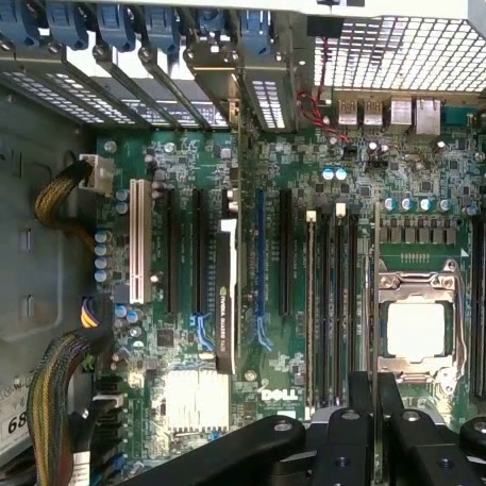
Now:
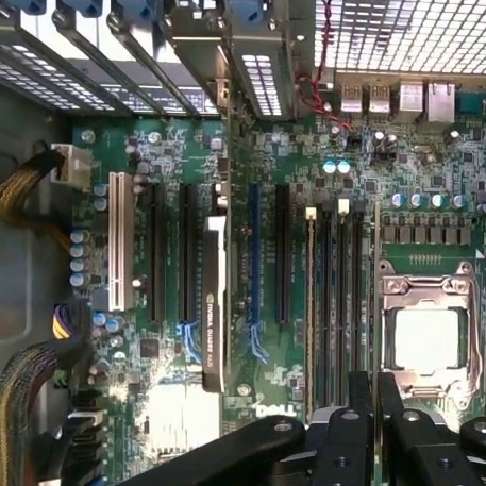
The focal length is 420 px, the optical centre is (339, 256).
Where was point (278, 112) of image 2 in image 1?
[281, 125]
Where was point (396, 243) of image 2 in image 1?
[388, 242]
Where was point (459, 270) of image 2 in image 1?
[446, 267]
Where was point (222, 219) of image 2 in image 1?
[233, 222]
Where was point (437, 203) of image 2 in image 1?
[425, 207]
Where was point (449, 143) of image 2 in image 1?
[436, 152]
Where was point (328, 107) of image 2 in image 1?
[326, 121]
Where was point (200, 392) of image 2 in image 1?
[211, 378]
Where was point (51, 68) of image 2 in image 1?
[85, 91]
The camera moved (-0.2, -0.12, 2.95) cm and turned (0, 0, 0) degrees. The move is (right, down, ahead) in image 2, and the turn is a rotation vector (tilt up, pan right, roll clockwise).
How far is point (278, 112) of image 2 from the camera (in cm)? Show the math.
Match in image 1: (281, 125)
Lens distortion: small
Corrected for the turn = (281, 125) rotated by (0, 0, 0) degrees = (281, 125)
Parallax in y = 125 − 112 = 13 px
Pixels from centre = 125 − 256 = -131 px
Depth = (focal length × move down − pixels from centre × move ahead) ÷ parallax = (420 × (-0.12) − (-131) × 2.95) ÷ 13 = (-50.4 − (-386.45)) ÷ 13 = 336.05 ÷ 13 = 25.9 cm
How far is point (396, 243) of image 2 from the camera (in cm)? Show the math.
Match in image 1: (388, 242)
Lens distortion: small
Corrected for the turn = (388, 242) rotated by (0, 0, 0) degrees = (388, 242)
Parallax in x = 388 − 396 = -8 px, too small to triangulate
Estimated depth ≈ 28.2 cm
